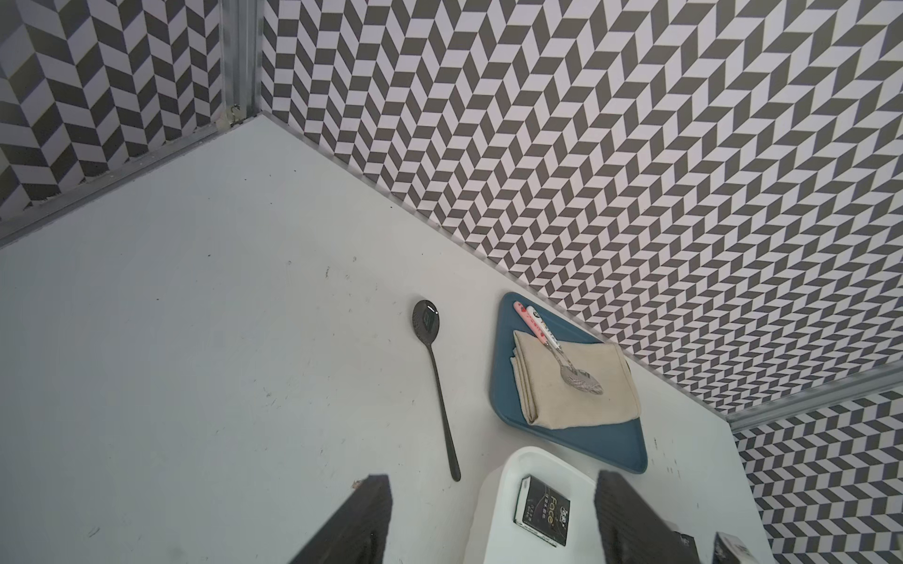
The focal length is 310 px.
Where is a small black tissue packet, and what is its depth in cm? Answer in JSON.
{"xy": [543, 508], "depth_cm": 36.8}
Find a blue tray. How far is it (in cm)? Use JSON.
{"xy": [613, 443], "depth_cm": 51.7}
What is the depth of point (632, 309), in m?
0.635
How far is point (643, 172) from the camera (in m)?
0.462
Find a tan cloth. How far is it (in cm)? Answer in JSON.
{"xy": [556, 406], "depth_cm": 46.7}
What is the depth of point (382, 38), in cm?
39.7
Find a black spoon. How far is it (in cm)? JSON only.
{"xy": [424, 318], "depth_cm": 43.3}
